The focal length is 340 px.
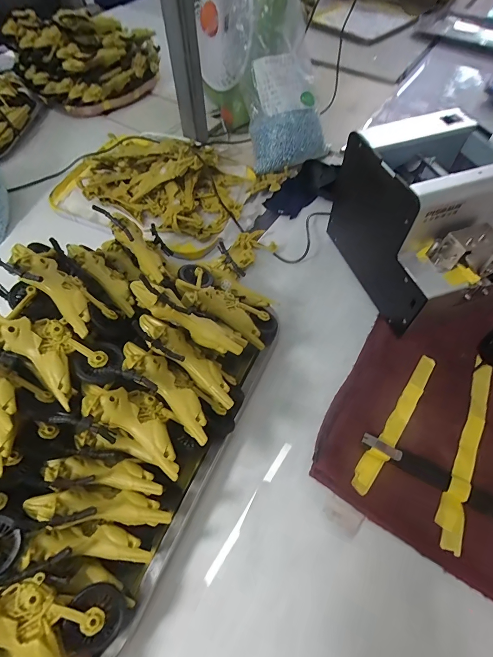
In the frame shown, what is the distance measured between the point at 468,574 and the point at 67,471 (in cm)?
32.9

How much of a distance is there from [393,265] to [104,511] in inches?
13.38

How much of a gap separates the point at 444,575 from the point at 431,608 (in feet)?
0.087

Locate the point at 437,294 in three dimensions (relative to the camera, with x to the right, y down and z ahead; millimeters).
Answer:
(179, -32, 316)

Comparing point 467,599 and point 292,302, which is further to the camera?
point 292,302

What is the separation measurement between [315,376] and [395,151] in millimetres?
246

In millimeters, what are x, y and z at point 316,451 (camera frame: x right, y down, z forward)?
(65, 114, 314)

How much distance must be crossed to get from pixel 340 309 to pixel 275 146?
0.281 m

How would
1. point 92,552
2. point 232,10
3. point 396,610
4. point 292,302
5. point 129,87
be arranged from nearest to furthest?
1. point 92,552
2. point 396,610
3. point 292,302
4. point 232,10
5. point 129,87

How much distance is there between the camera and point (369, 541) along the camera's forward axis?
29.1 cm

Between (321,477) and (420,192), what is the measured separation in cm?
26.6

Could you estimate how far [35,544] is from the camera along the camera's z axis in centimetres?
23.7

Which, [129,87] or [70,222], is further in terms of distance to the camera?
[129,87]

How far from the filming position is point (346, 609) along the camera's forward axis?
27.3 cm

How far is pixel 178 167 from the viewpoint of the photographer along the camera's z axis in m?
0.451

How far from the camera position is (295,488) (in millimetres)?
314

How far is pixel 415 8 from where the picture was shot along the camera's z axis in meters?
0.950

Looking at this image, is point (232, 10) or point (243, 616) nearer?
point (243, 616)

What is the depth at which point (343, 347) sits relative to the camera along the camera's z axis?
382 millimetres

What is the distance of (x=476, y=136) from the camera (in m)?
0.342

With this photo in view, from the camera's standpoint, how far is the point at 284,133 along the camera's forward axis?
0.500 meters

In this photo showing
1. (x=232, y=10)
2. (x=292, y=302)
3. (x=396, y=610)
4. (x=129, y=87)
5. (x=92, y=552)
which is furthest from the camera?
(x=129, y=87)

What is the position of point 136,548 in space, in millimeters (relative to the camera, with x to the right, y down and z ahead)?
(-81, 162, 248)
